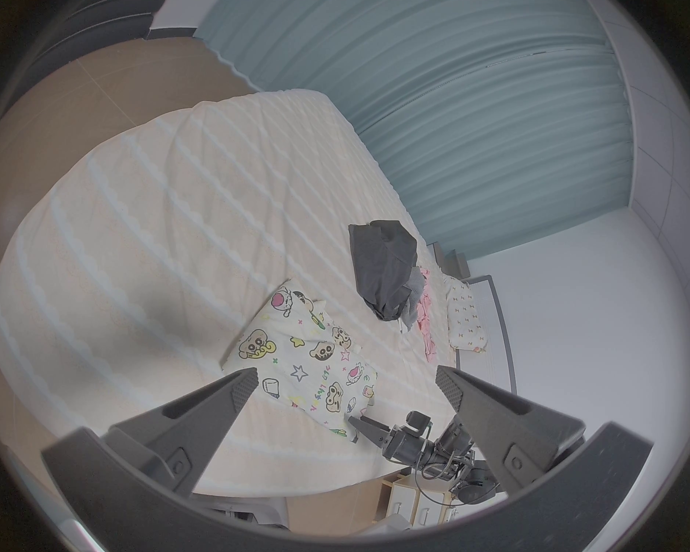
<question>Please report the distance between the lens and the spot at pixel column 339, row 346.
(a) 7.3 inches
(b) 12.7 inches
(c) 4.2 inches</question>
<answer>(b)</answer>
<question>Compute the depth of the spot at pixel column 473, row 197 in camera coordinates.
(a) 54.6 inches
(b) 11.3 inches
(c) 24.8 inches
(d) 120.1 inches</question>
<answer>(a)</answer>
<question>Which one is more distant from the lens: the spot at pixel column 380, row 108 or the spot at pixel column 481, row 371?
(a) the spot at pixel column 380, row 108
(b) the spot at pixel column 481, row 371</question>
<answer>(b)</answer>
<question>Tell me which of the spot at pixel column 439, row 116 and the spot at pixel column 355, row 417 sits nearer to the lens.
(a) the spot at pixel column 439, row 116
(b) the spot at pixel column 355, row 417</question>
<answer>(b)</answer>
<question>is the spot at pixel column 275, row 195 closer than 6.8 inches to the camera
(a) Yes
(b) No</question>
<answer>(b)</answer>
<question>How far apart are the spot at pixel column 355, row 417 and the spot at pixel column 481, row 371 in real space, point to point?
(a) 56.7 inches
(b) 100.8 inches</question>
<answer>(a)</answer>
